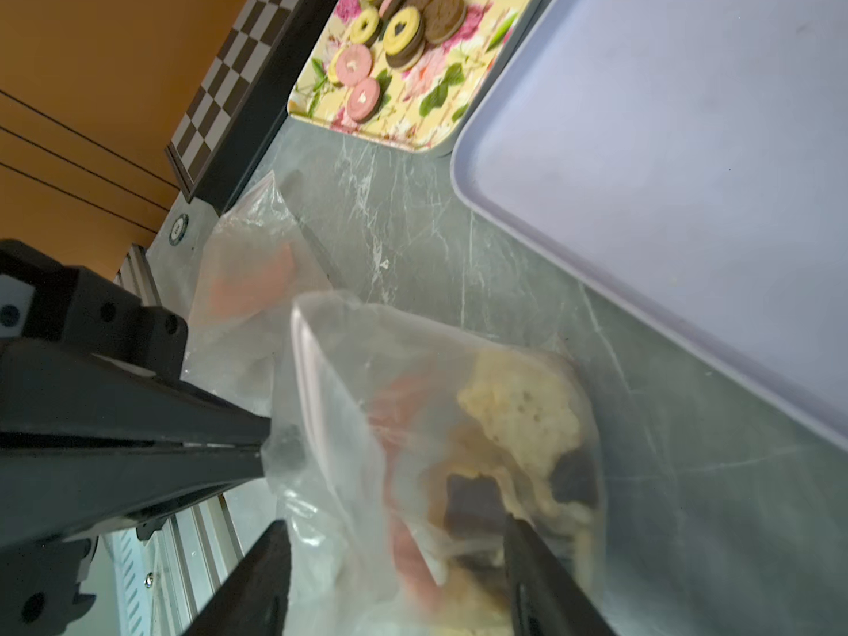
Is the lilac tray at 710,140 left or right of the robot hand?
Right.
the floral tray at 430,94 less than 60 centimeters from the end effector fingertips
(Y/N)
Y.
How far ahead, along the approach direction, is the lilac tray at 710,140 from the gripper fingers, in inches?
4.1 inches.
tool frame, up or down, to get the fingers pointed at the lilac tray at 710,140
Up.
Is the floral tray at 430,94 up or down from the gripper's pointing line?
Up.
